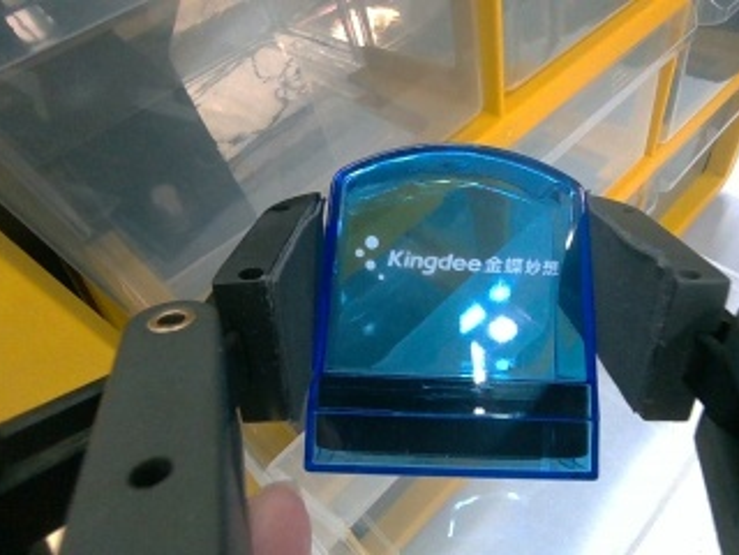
**Does the spot at pixel 518,308 or the spot at pixel 405,137 sit farther from the camera?**
the spot at pixel 405,137

**Can you see the translucent blue plastic block?**
yes

**Work out how far the spot at pixel 419,456 is from the camera's viewpoint. Roughly is fine.**
91 mm

